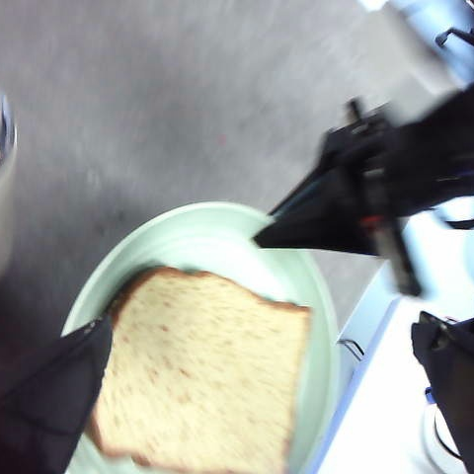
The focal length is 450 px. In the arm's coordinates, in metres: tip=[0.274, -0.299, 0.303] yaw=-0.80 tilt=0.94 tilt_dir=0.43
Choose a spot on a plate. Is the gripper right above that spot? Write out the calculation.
Plate: pixel (190, 222)
Spot straight below the gripper: (158, 400)
Gap right in the picture ≈ 0.003 m
Gap up in the picture ≈ 0.101 m
Picture right, in the arm's axes = (cos(yaw), sin(yaw)) = (cos(-0.80), sin(-0.80)) = (0.697, -0.717)
Picture up, in the arm's axes = (-sin(yaw), cos(yaw)) = (0.717, 0.697)
Move = gap right · picture right + gap up · picture up = 0.003 · (0.697, -0.717) + 0.101 · (0.717, 0.697) = (0.075, 0.068) m
New position = tip + move = (0.274, -0.299) + (0.075, 0.068) = (0.349, -0.231) m
Distance to move = √(0.075² + 0.068²) = 0.101 m
Lined up (within 0.02 m)? 0.101 ≥ 0.02, so no
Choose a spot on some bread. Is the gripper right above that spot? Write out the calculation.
Bread: pixel (203, 375)
Spot straight below the gripper: (158, 400)
Gap right in the picture ≈ 0.025 m
Gap up in the picture ≈ 0.015 m
Picture right, in the arm's axes = (cos(yaw), sin(yaw)) = (cos(-0.80), sin(-0.80)) = (0.697, -0.717)
Picture up, in the arm's axes = (-sin(yaw), cos(yaw)) = (0.717, 0.697)
Move = gap right · picture right + gap up · picture up = 0.025 · (0.697, -0.717) + 0.015 · (0.717, 0.697) = (0.028, -0.007) m
New position = tip + move = (0.274, -0.299) + (0.028, -0.007) = (0.302, -0.306) m
Distance to move = √(0.028² + (-0.007)²) = 0.029 m
Lined up (within 0.02 m)? 0.029 ≥ 0.02, so no
